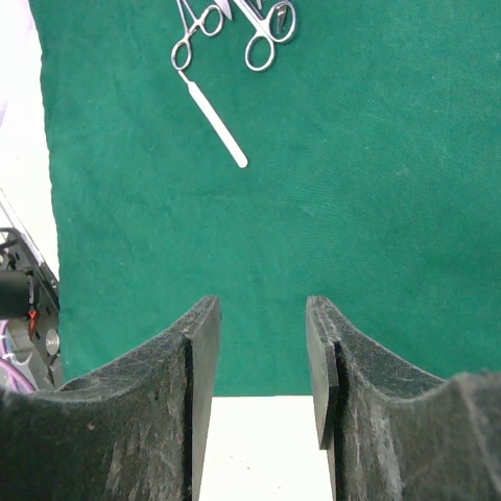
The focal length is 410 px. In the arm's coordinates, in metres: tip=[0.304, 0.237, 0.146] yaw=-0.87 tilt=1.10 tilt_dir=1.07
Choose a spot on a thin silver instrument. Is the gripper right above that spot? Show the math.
Thin silver instrument: at (287, 36)
Going straight down, the gripper lands at: (388, 298)
Error right in the image: about -0.065 m
Error up in the image: about 0.192 m
Image right, in the arm's axes = (cos(yaw), sin(yaw)) = (cos(-0.87), sin(-0.87)) = (0.645, -0.764)
Image up, in the arm's axes = (-sin(yaw), cos(yaw)) = (0.764, 0.645)
Move = error right * image right + error up * image up = -0.065 * (0.645, -0.764) + 0.192 * (0.764, 0.645) = (0.105, 0.174) m
Goal = tip + move = (0.304, 0.237) + (0.105, 0.174) = (0.409, 0.411) m
Length of the move = sqrt(0.105^2 + 0.174^2) = 0.203 m
Lined up (within 0.02 m)? 0.203 >= 0.02, so no
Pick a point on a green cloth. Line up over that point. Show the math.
Green cloth: at (424, 187)
Going straight down, the gripper lands at: (388, 298)
Error right in the image: about 0.025 m
Error up in the image: about 0.065 m
Image right, in the arm's axes = (cos(yaw), sin(yaw)) = (cos(-0.87), sin(-0.87)) = (0.645, -0.764)
Image up, in the arm's axes = (-sin(yaw), cos(yaw)) = (0.764, 0.645)
Move = error right * image right + error up * image up = 0.025 * (0.645, -0.764) + 0.065 * (0.764, 0.645) = (0.066, 0.023) m
Goal = tip + move = (0.304, 0.237) + (0.066, 0.023) = (0.370, 0.260) m
Length of the move = sqrt(0.066^2 + 0.023^2) = 0.070 m
Lined up already (within 0.02 m)? 0.070 >= 0.02, so no
